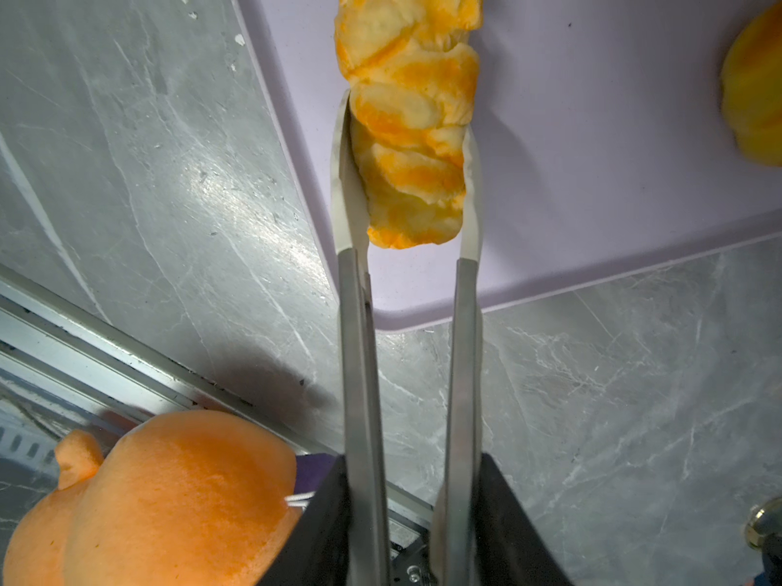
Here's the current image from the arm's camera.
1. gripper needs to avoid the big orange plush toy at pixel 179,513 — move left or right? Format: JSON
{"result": "right"}
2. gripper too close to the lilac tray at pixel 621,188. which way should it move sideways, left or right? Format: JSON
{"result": "left"}
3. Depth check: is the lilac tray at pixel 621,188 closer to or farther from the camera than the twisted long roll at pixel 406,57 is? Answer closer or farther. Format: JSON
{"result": "farther"}
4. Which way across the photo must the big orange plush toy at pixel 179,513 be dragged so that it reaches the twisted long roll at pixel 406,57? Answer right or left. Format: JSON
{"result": "right"}
